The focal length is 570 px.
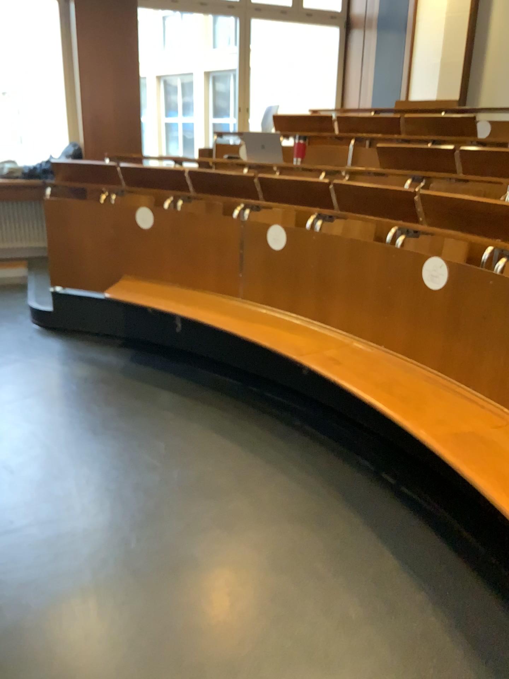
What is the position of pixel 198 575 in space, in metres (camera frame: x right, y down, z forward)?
(-0.19, 0.85, 2.00)

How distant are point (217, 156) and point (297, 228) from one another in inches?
59.6

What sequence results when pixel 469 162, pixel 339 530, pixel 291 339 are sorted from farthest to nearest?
pixel 469 162, pixel 291 339, pixel 339 530

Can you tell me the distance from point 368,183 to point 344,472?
1.45 metres

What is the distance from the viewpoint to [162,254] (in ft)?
12.6

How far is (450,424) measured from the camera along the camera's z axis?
2.12 m

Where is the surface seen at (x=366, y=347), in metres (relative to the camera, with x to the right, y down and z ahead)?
(0.56, 0.08, 2.82)

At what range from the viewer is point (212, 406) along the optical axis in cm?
324

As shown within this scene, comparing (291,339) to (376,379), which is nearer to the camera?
(376,379)

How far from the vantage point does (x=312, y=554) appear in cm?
212

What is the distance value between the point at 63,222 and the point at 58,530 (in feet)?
8.30

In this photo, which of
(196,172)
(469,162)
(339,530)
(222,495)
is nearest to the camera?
(339,530)

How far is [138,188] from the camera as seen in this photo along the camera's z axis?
4.02 metres

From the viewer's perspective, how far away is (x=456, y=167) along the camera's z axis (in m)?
3.31

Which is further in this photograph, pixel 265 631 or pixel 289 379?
pixel 289 379

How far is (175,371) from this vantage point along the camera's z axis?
3668mm

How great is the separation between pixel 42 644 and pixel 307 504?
44.3 inches

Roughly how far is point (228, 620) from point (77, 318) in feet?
9.78

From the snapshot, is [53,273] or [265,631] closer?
[265,631]

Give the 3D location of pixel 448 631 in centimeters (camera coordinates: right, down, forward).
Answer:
(62, 95, 182)

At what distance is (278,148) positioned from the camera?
4.25 m

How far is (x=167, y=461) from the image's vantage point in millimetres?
2693

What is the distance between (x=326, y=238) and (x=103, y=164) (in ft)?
6.39
